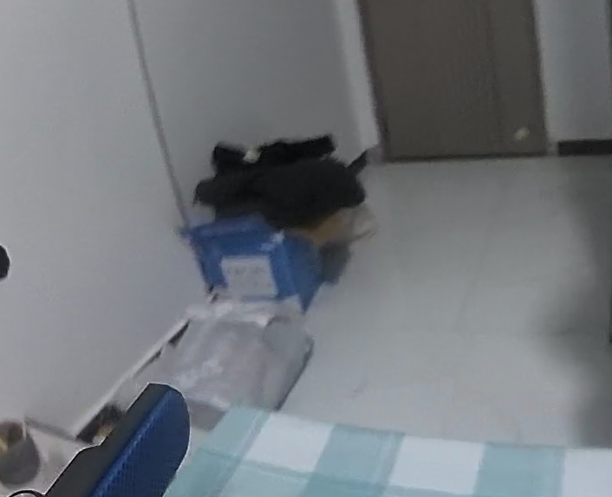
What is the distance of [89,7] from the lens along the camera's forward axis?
1.162m

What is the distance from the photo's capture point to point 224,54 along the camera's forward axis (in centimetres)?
167.6

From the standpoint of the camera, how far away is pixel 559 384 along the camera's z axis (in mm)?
1024

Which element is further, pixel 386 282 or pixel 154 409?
pixel 386 282

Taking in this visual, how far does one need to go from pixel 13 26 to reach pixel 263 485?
105.8cm

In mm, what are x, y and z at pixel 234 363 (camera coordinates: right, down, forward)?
(-165, 254, 1173)

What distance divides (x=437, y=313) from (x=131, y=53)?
108.4cm

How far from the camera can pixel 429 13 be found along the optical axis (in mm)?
2312

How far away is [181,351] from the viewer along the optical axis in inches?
50.04

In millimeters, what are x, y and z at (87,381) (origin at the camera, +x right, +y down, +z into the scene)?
(-538, 316, 1194)

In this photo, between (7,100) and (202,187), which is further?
(202,187)

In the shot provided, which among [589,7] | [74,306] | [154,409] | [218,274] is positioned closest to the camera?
[154,409]

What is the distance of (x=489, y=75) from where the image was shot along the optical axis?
2.316m

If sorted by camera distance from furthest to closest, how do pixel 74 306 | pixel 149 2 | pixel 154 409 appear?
pixel 149 2, pixel 74 306, pixel 154 409

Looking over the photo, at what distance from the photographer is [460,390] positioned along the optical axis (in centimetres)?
110.0

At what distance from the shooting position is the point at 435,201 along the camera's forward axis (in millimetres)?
2119

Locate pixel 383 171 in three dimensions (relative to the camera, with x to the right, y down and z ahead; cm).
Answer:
(37.9, -38.3, 260.3)

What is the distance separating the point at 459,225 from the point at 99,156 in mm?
1238

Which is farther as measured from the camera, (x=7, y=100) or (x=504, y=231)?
(x=504, y=231)

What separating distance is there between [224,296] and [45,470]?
85.3cm

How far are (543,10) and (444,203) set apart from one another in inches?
40.28

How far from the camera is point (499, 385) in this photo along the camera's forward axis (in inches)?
42.68

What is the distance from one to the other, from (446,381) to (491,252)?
62.1 centimetres
